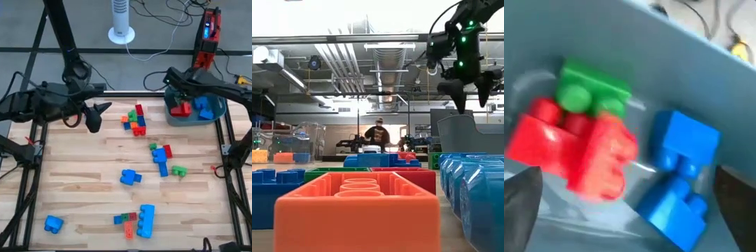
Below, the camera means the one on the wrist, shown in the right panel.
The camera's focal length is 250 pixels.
How much further along its pointing direction must the tool tip go to reach the level of the green block at (591, 86)? Reply in plain English.
12.5 centimetres more.
how to center the jaws on the green block at (591, 86)? left or right, up or down, how much
Reply in plain English.
Go 2.6 centimetres left and 1.9 centimetres up.
Tell me how far the end effector's fingertips are from the blue block at (678, 169). Reply in plain English.
It's 16.6 centimetres.
